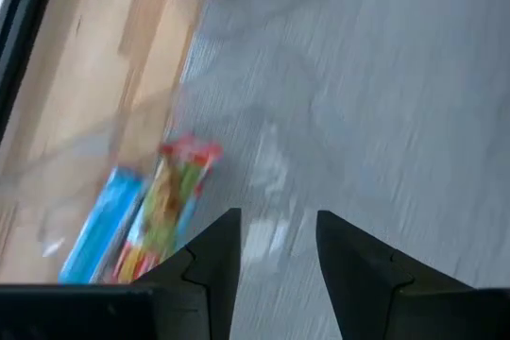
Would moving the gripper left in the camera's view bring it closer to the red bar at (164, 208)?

yes

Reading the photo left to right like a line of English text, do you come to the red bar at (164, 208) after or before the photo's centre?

before

